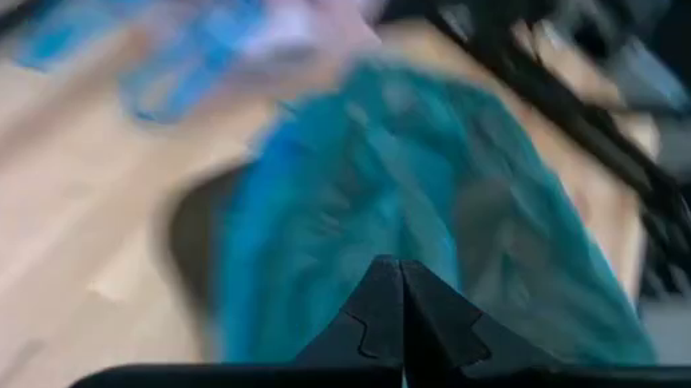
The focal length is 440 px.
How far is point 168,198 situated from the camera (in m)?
0.390

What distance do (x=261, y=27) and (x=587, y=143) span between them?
1.705 ft

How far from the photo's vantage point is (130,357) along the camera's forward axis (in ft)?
1.100

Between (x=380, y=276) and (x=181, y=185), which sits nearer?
(x=380, y=276)

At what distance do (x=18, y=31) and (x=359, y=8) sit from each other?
31.9 cm

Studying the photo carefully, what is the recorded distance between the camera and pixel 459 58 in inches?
24.31

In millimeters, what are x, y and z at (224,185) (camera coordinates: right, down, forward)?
(-113, -8, 413)

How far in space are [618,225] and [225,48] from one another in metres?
0.598

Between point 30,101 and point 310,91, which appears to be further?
point 310,91

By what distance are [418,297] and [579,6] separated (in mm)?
190

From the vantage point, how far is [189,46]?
1.357 feet

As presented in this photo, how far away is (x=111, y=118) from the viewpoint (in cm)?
39.7

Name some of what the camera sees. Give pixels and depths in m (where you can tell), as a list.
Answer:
- pink bag (295,2): 0.436 m
- teal bag (427,201)

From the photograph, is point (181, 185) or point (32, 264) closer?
point (32, 264)

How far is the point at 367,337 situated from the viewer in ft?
0.213

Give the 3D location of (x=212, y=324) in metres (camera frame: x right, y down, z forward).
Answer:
(-0.112, 0.110, 0.365)

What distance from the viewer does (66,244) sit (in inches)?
13.68

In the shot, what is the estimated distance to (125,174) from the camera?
38.3cm
